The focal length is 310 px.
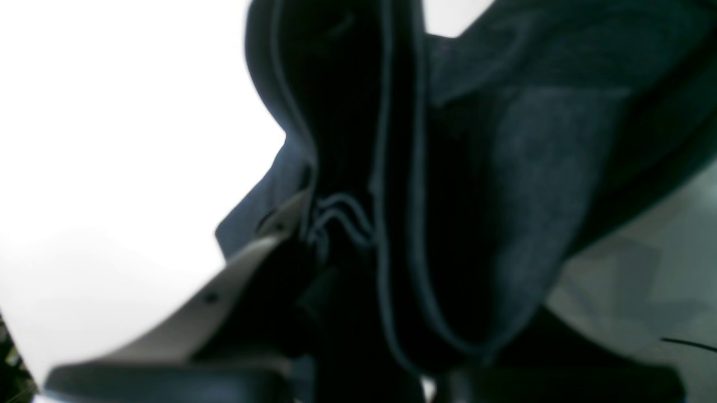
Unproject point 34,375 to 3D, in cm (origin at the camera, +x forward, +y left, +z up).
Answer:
(37.5, 42.0, -21.7)

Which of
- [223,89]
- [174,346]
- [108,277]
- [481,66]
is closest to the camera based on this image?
[174,346]

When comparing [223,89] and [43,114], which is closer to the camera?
[223,89]

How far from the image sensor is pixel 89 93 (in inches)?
10.18

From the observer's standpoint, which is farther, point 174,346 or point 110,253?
point 110,253

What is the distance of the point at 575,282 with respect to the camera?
16.0 centimetres

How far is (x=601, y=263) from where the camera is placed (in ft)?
0.51

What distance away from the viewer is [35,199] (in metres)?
0.31

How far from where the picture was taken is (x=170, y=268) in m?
0.25

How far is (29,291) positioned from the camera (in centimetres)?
34.6

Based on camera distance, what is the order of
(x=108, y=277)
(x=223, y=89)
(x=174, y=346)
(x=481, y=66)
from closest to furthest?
(x=174, y=346), (x=481, y=66), (x=223, y=89), (x=108, y=277)

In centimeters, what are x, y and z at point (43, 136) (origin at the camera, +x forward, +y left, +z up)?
(29.4, 31.7, 6.7)

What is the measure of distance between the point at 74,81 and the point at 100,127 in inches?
1.98

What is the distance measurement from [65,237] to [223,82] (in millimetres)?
256

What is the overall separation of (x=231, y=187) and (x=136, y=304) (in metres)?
0.17

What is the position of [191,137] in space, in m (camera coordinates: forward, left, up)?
(0.224, 0.128, 0.049)

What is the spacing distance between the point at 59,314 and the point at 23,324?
0.304 feet

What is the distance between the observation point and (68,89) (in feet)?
0.88

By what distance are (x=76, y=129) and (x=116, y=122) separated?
5.8cm

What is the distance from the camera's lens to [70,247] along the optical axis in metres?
0.30

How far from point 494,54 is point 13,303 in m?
0.57

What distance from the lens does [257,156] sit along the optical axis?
20.5 cm

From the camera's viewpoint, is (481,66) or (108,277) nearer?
(481,66)
